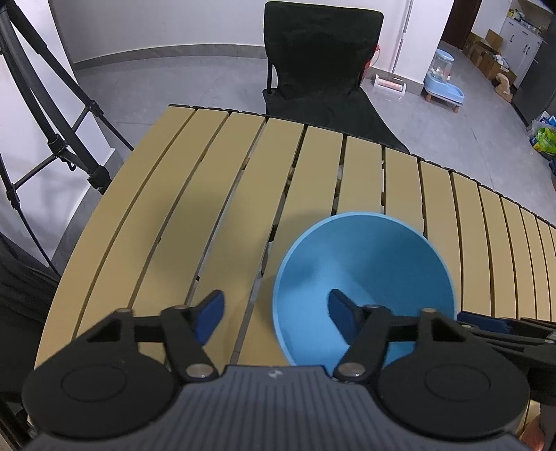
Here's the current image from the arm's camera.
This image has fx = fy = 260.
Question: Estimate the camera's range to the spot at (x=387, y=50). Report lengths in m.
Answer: 1.129

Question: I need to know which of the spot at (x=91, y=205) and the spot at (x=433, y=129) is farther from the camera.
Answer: spot at (x=433, y=129)

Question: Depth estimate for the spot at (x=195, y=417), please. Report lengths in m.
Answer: 0.042

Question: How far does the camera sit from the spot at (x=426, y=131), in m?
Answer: 1.157

